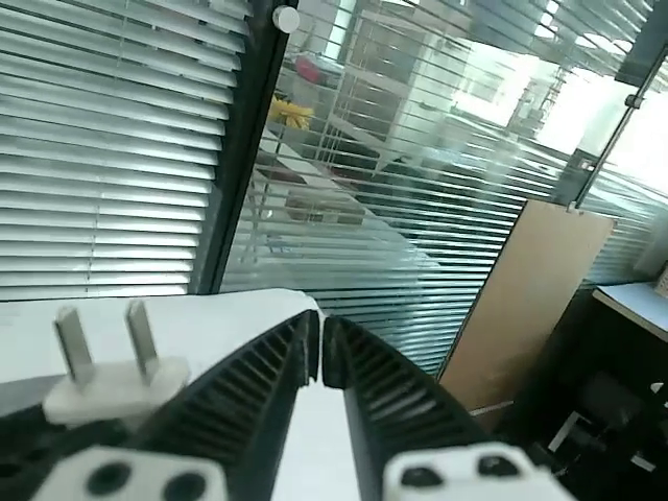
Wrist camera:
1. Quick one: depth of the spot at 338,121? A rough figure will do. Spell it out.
seven hundred seventy-one millimetres
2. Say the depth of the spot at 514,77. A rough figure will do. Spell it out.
nine hundred seventeen millimetres
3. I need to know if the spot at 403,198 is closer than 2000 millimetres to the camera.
yes
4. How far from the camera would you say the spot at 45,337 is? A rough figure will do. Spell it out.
five hundred ninety-seven millimetres
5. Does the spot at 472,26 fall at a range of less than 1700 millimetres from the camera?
yes
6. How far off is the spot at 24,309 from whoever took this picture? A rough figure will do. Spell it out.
six hundred thirty-three millimetres
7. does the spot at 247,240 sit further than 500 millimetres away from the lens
yes
